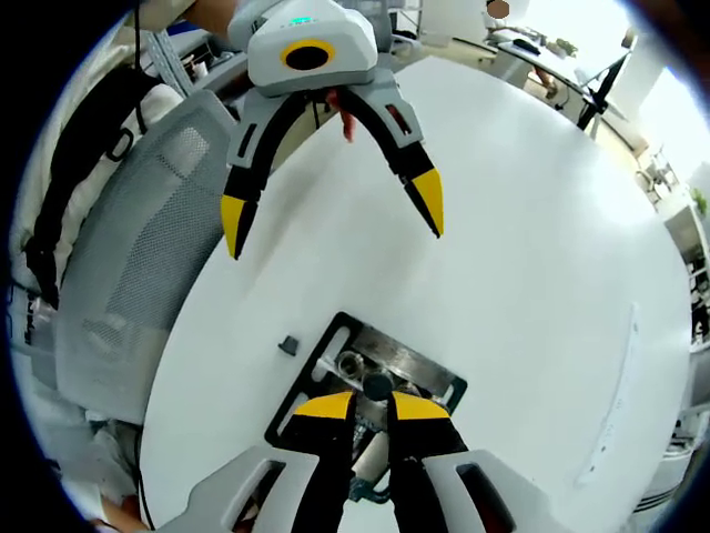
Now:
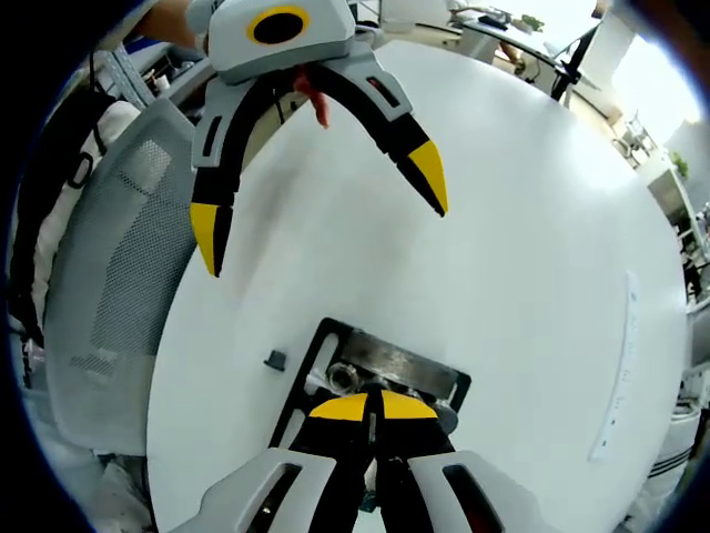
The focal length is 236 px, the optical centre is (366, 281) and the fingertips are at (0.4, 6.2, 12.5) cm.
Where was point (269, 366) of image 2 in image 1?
[282, 349]
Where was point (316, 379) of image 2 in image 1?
[326, 364]
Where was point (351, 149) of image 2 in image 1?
[371, 163]
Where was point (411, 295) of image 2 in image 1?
[418, 301]
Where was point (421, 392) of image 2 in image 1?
[419, 387]
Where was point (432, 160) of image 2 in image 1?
[433, 187]
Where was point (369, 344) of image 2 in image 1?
[378, 339]
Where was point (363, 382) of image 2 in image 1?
[367, 371]
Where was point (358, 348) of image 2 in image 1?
[368, 340]
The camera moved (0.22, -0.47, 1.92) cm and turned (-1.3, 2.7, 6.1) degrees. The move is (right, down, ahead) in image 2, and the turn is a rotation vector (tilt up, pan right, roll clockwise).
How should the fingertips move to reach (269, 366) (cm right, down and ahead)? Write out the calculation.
Match in image 1: (282, 349)
Lens distortion: too large to triangulate
Estimated depth ≈ 17.9 cm
Right of the camera ≈ -8.2 cm
Down from the camera ≈ 7.2 cm
From the fingertips = (right, down, depth) − fingertips = (-8.2, 7.2, 17.9) − (0.4, 6.2, 12.5) = (-8.6, 1.0, 5.4) cm
Between the fingers? no
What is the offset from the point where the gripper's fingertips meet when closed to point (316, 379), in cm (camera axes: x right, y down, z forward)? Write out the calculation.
Match in image 1: (326, 364)
Lens distortion: too large to triangulate
Estimated depth ≈ 14.4 cm
Right of the camera ≈ -3.3 cm
Down from the camera ≈ 6.5 cm
From the fingertips = (right, down, depth) − fingertips = (-3.3, 6.5, 14.4) − (0.4, 6.2, 12.5) = (-3.7, 0.3, 1.9) cm
Between the fingers? no
